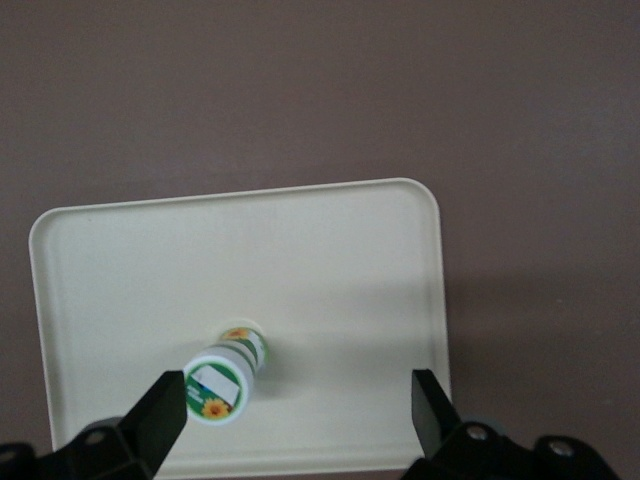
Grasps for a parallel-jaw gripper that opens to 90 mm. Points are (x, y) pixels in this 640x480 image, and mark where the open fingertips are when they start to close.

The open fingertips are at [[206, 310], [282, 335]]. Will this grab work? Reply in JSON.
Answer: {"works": false, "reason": "misses"}

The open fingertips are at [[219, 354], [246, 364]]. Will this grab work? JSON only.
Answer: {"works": false, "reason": "too_narrow"}

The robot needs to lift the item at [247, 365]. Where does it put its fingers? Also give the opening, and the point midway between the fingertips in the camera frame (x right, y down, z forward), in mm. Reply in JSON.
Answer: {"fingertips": [[198, 339], [256, 406]], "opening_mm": 73, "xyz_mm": [-80, 108, 315]}

